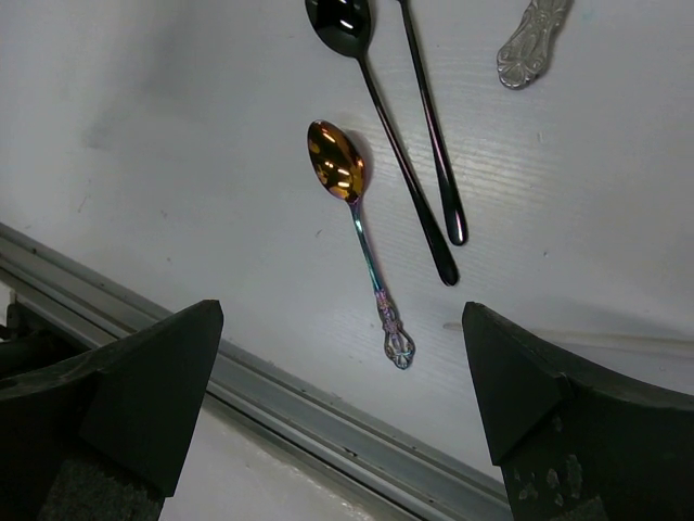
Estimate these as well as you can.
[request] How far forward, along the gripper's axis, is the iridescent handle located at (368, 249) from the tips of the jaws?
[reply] 9.9 centimetres
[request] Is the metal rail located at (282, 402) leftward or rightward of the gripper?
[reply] Left
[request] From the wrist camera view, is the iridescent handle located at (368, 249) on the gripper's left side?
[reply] No
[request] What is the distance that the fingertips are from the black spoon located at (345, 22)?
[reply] 19.2 centimetres
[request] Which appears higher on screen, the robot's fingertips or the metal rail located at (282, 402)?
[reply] The robot's fingertips
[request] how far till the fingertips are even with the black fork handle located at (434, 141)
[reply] 12.9 centimetres
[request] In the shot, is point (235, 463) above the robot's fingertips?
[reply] No
